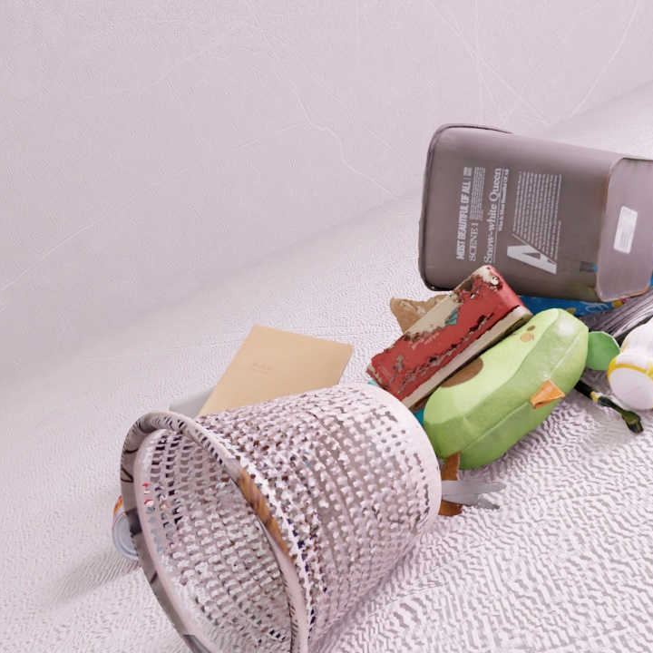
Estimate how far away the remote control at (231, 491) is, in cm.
98.9
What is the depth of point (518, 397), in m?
0.766
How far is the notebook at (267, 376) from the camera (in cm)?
108.7
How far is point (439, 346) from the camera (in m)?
0.819
